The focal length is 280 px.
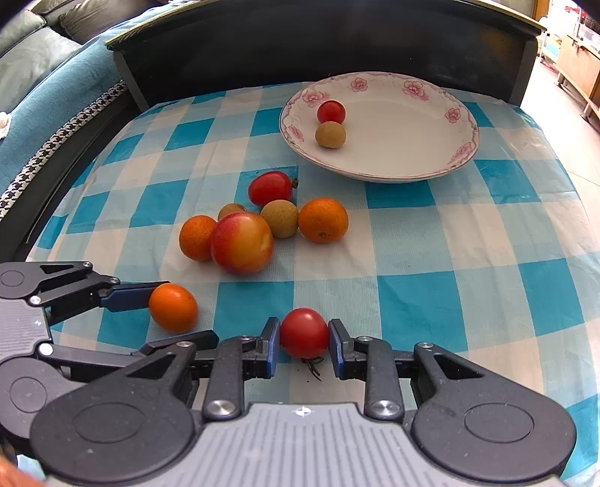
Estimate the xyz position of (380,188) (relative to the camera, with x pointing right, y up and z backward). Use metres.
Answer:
(0.061, 0.057, -0.209)

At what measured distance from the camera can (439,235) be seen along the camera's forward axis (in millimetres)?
181

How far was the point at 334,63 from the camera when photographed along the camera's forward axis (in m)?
0.28

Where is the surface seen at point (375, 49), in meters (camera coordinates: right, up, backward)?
(0.086, 0.251, -0.253)

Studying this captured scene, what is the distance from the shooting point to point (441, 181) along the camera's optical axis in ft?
0.67

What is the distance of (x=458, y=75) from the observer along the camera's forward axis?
250 millimetres

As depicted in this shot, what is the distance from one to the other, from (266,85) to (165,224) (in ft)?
0.77

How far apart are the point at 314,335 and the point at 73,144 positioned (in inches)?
19.16

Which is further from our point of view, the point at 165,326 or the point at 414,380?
the point at 165,326

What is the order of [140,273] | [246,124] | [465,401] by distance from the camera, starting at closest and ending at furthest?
[465,401] < [140,273] < [246,124]

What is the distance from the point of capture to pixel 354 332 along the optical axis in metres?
0.16

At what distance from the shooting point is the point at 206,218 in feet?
0.61

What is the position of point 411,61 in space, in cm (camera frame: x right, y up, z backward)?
(13.1, 24.1, -25.4)

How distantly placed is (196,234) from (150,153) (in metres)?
0.18

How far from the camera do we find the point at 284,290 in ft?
0.59

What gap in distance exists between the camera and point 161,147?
0.28 m

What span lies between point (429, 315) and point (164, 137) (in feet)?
1.11

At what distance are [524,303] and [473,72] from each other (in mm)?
283

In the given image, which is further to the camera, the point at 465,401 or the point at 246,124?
the point at 246,124

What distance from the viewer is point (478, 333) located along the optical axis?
145 mm

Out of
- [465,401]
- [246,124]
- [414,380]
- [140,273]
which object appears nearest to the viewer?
[465,401]

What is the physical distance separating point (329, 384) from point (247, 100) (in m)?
0.33

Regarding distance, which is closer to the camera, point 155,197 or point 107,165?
point 155,197
